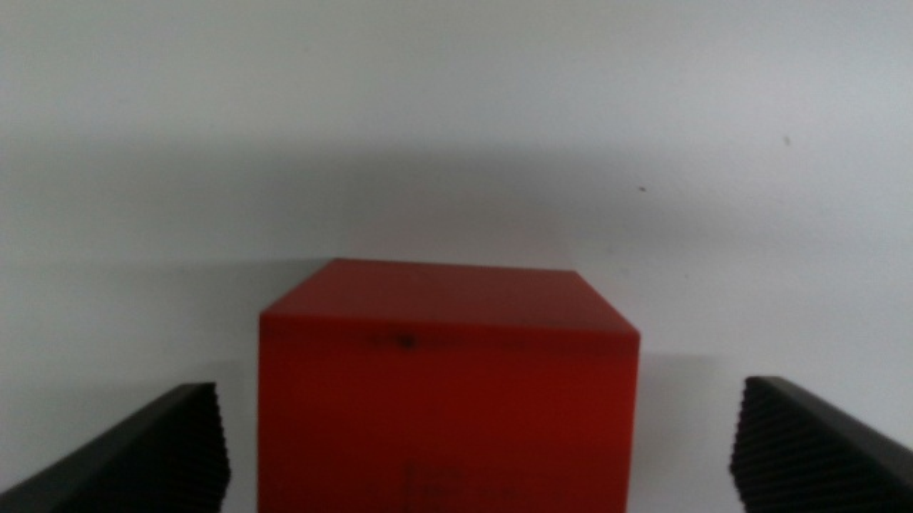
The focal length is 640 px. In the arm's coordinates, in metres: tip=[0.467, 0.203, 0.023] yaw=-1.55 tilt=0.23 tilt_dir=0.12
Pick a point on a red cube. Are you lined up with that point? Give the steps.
Red cube: at (445, 381)
Going straight down, the gripper lands at: (492, 426)
Error right in the picture ≈ -0.007 m
Error up in the picture ≈ 0.016 m
Picture right, in the arm's axes = (cos(yaw), sin(yaw)) = (cos(-1.55), sin(-1.55)) = (0.021, -1.000)
Picture up, in the arm's axes = (-sin(yaw), cos(yaw)) = (1.000, 0.021)
Move = error right × picture right + error up × picture up = -0.007 × (0.021, -1.000) + 0.016 × (1.000, 0.021) = (0.016, 0.007) m
Goal = tip + move = (0.467, 0.203) + (0.016, 0.007) = (0.483, 0.210) m
Distance to move = √(0.016² + 0.007²) = 0.017 m
Lined up (within 0.02 m)? 0.017 < 0.02, so yes
